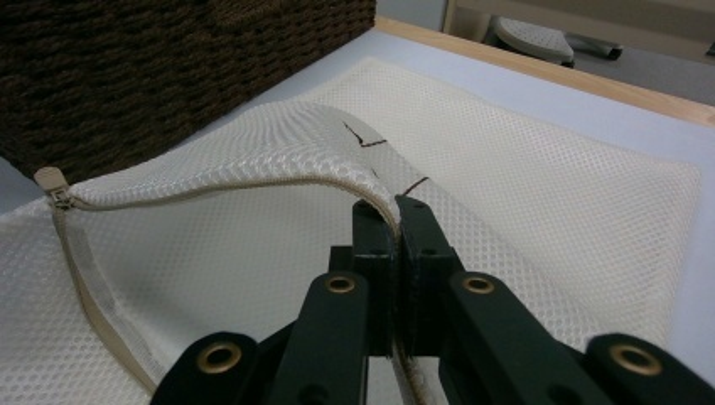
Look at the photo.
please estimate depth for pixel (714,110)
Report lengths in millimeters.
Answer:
Roughly 356 mm.
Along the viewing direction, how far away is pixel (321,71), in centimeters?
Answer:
Roughly 36.3 cm.
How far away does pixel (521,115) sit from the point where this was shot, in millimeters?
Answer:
Roughly 301 mm.
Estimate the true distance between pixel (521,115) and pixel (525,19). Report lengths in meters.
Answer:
Roughly 1.189 m.
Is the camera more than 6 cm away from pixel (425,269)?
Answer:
Yes.
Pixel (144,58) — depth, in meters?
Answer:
Roughly 0.233 m.
